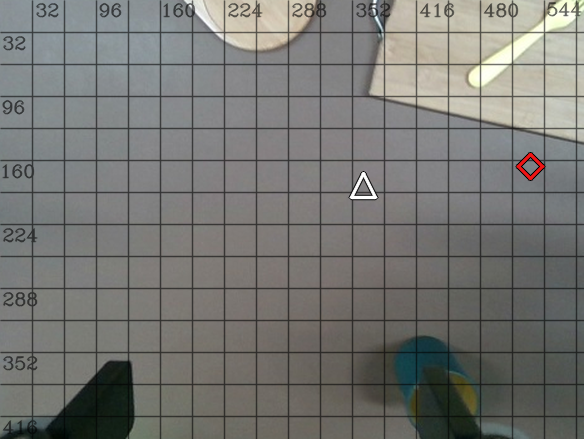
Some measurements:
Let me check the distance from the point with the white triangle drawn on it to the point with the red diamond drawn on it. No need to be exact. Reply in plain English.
approx 20 centimeters
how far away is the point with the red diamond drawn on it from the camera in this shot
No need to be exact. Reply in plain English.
That's 57 centimeters.
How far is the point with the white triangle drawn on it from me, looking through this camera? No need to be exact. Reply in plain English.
Roughly 58 centimeters from the viewpoint.
